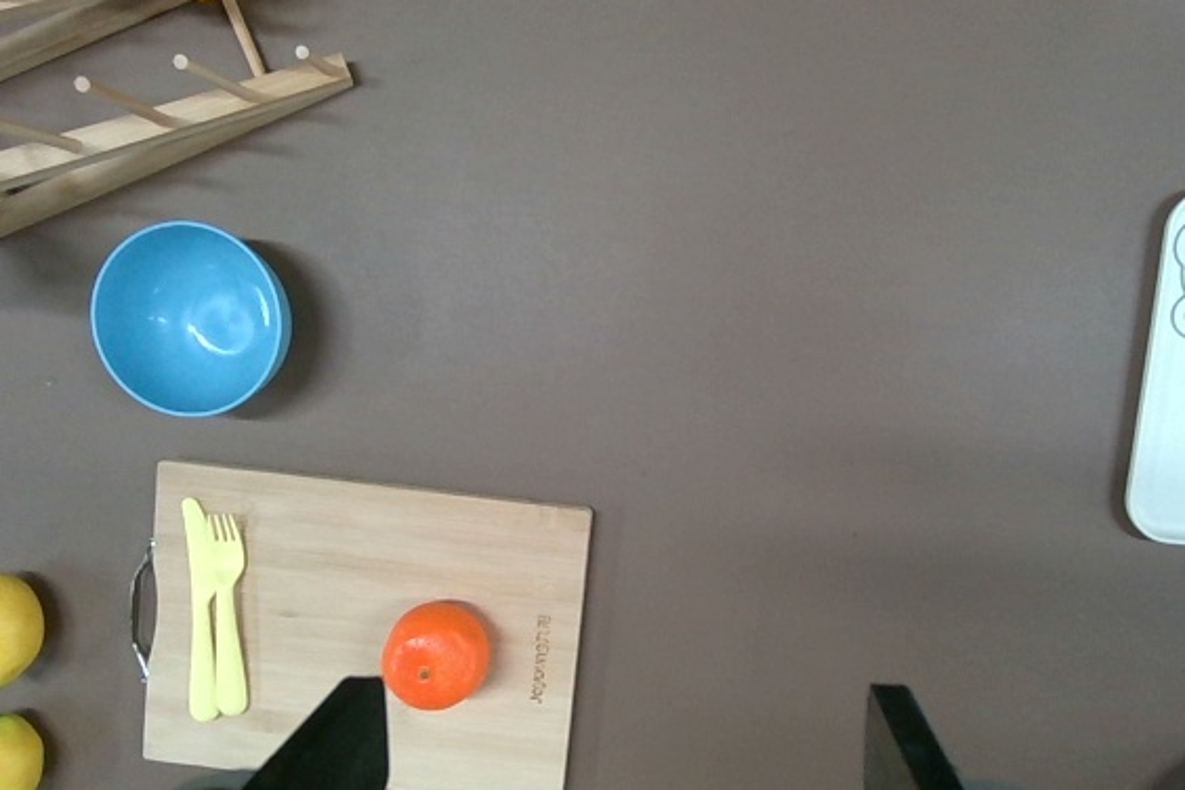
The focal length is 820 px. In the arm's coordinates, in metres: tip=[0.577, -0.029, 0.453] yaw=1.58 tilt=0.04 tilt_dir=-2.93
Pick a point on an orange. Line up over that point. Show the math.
Orange: at (435, 652)
Spot straight below the gripper: (671, 471)
Error right in the picture ≈ -0.165 m
Error up in the picture ≈ -0.116 m
Picture right, in the arm's axes = (cos(yaw), sin(yaw)) = (cos(1.58), sin(1.58)) = (-0.009, 1.000)
Picture up, in the arm's axes = (-sin(yaw), cos(yaw)) = (-1.000, -0.009)
Move = error right × picture right + error up × picture up = -0.165 × (-0.009, 1.000) + (-0.116) × (-1.000, -0.009) = (0.117, -0.164) m
Goal = tip + move = (0.577, -0.029) + (0.117, -0.164) = (0.694, -0.193) m
Length of the move = √(0.117² + (-0.164)²) = 0.201 m
Lined up already (within 0.02 m)? 0.201 ≥ 0.02, so no
